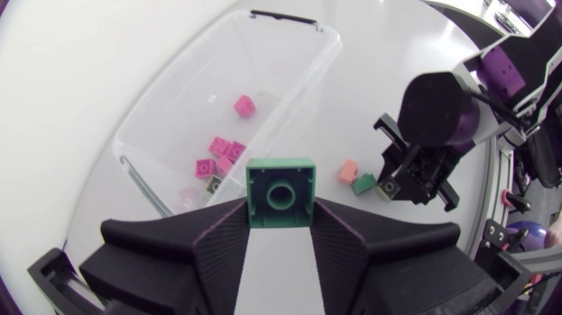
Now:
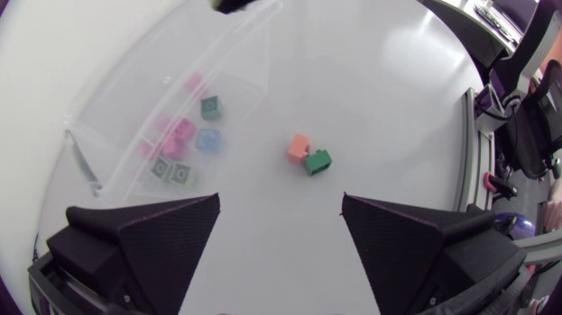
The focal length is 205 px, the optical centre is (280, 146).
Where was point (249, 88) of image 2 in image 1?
[298, 112]
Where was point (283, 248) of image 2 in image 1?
hidden
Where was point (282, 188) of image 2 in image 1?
hidden
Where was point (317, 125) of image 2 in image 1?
[362, 149]
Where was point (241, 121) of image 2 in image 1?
[292, 144]
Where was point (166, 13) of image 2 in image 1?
[200, 26]
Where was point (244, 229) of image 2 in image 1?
[297, 244]
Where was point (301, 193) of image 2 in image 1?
hidden
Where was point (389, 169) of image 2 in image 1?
hidden
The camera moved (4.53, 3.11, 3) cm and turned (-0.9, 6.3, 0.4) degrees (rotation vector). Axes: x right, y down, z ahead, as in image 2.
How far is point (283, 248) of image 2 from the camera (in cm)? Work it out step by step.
Same point in image 1: hidden, so can't triangulate
Estimated depth ~ 25.0 cm
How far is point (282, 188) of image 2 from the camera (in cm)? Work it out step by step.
Same point in image 1: hidden, so can't triangulate
Estimated depth ~ 28.2 cm
